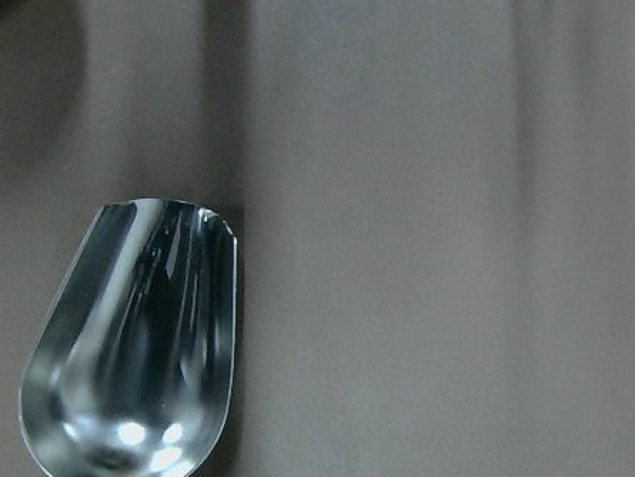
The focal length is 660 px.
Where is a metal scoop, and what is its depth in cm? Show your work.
Position in the image: (124, 394)
Edge pixels: (23, 377), (207, 455)
Size in the image = sqrt((207 - 23)^2 + (455 - 377)^2) = 200 px
Physical size: about 9.4 cm
Distance = focal length * physical size / size in the image = 660 * 9.4 / 200 = 31.0 cm
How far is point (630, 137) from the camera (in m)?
0.36
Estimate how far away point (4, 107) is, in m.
0.34
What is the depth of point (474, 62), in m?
0.35
